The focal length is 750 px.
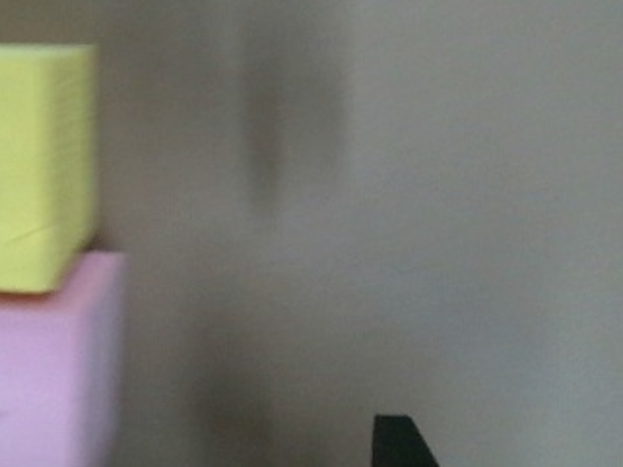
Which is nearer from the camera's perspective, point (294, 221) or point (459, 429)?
point (294, 221)

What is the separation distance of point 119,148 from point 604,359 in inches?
6.93

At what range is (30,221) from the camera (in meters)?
0.178

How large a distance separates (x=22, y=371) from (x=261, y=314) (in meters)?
0.087

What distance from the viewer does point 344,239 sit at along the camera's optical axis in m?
0.251

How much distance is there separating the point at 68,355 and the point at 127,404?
0.236 feet

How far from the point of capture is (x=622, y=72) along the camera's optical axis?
0.245 metres

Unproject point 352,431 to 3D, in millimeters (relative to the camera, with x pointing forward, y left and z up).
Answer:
(270, -13, -67)

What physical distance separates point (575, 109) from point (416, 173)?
0.053m

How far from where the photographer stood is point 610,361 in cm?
27.2

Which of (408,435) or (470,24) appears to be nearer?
(408,435)

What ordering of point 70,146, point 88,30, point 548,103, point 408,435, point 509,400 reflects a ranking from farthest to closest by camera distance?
point 509,400
point 548,103
point 88,30
point 70,146
point 408,435

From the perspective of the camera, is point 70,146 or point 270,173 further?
point 270,173

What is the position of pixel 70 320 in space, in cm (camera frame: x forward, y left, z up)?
(19.0, 6.2, -2.3)

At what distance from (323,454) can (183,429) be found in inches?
1.94

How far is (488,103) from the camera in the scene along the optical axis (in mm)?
243

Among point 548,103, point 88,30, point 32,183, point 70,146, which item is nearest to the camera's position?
point 32,183

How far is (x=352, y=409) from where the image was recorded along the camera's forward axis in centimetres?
26.7

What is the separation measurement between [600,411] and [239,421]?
122 mm

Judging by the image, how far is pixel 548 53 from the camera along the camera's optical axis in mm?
241

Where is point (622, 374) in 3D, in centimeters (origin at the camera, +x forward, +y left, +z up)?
(27.3, -10.2, -4.7)

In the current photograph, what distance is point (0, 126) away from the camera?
17.0cm

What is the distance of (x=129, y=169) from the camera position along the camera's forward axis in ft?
0.779
